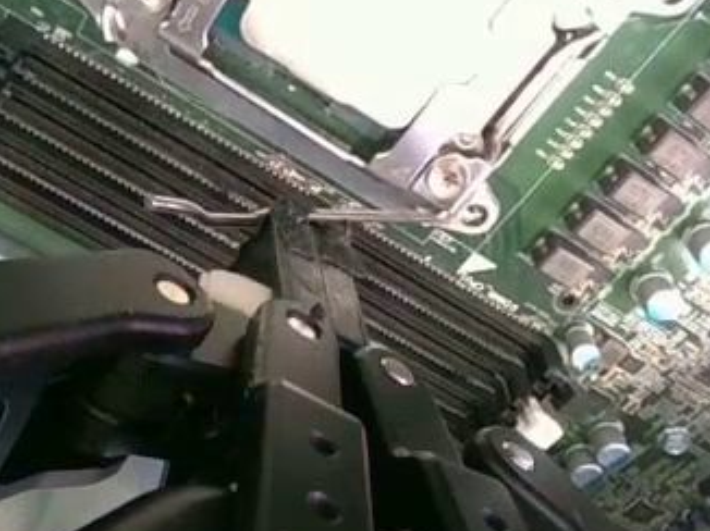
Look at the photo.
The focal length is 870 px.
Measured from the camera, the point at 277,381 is 9.9 centimeters away.
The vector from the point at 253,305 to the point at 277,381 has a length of 3.1 centimeters.
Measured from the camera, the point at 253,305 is 12.9 centimeters away.
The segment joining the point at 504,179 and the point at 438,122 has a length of 2.3 centimeters.
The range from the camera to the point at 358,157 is 17.9 centimeters.
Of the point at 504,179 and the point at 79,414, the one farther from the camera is the point at 504,179.
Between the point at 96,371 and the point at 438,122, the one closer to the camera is the point at 96,371.
